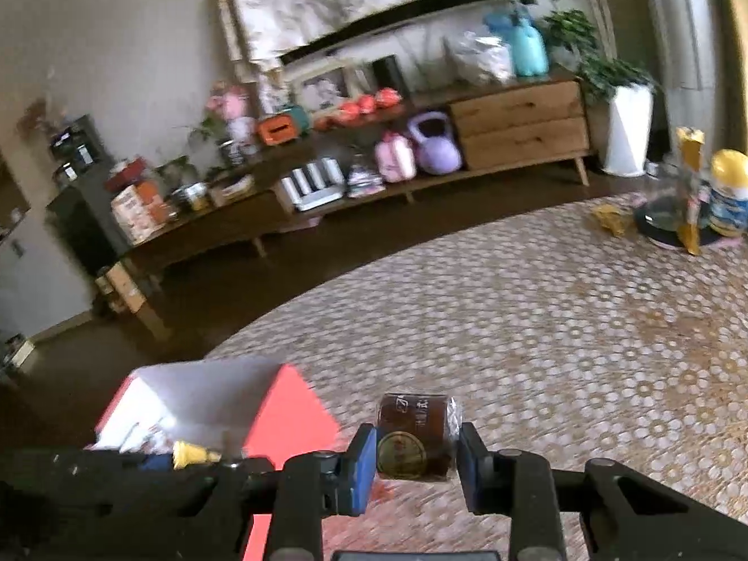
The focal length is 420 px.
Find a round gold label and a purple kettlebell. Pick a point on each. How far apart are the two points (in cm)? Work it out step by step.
Round gold label: at (399, 452), depth ≈ 13.0 cm
Purple kettlebell: at (437, 151), depth ≈ 155.4 cm
Difference in the image plane ≈ 75.8 cm
Depth difference = 155.4 - 13.0 = 142.4 cm
Straight-line distance = √(difference in the image plane² + depth difference²) = √(75.8² + 142.4²) = 161.3 cm
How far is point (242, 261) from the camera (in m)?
2.059
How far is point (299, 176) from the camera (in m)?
1.825
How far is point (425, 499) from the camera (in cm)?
34.4
